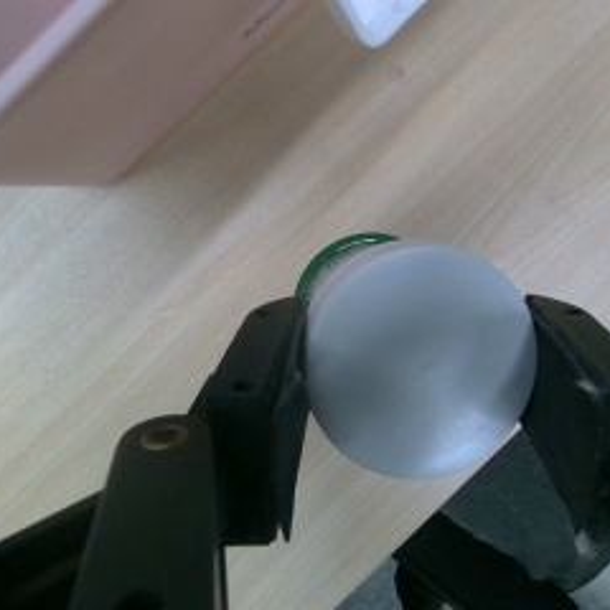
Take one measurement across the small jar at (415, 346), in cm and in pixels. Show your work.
Real size ≈ 4.0 cm
Endpoints: (415, 242), (415, 476)
Apparent size = 476 - 242 = 234 px
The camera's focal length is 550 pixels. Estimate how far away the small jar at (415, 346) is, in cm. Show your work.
Depth = focal length * real size / apparent size = 550 * 4.0 / 234 = 9.4 cm
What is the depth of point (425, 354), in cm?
9.3
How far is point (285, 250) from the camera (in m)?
0.22
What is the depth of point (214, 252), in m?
0.21
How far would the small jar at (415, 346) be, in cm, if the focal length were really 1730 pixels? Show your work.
Depth = focal length * real size / apparent size = 1730 * 4.0 / 234 = 29.6 cm
